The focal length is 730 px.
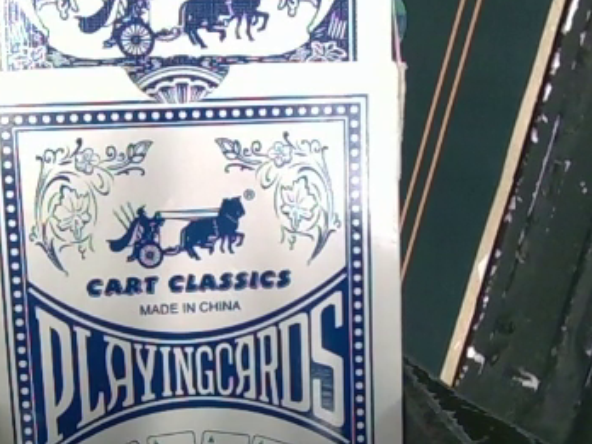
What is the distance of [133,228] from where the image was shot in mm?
104

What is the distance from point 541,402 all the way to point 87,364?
0.32 m

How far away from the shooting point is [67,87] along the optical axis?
0.10 meters

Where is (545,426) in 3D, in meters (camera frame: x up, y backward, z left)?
(-0.103, -0.375, -0.124)

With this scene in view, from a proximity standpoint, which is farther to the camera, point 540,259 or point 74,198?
point 540,259

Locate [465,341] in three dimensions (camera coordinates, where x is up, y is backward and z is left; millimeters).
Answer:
(-59, -369, -83)

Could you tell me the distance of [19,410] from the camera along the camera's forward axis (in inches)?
3.96

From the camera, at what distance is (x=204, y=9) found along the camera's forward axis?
10.3 cm

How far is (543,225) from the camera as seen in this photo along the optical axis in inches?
14.21

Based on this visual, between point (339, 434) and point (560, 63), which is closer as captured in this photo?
point (339, 434)

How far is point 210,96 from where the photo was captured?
10.4cm

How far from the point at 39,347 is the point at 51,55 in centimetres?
4.2

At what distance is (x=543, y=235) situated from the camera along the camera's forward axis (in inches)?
14.24

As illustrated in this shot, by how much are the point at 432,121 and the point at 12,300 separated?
0.28 m

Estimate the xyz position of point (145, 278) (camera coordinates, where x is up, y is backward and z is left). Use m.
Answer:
(-0.008, -0.104, 0.022)

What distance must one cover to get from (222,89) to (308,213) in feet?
0.07

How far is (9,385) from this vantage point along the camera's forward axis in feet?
0.34

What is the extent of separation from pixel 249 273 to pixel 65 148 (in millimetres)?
32

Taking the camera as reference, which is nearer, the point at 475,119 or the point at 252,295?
the point at 252,295

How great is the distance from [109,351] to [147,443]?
1.5 cm

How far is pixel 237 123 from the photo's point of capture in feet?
0.34
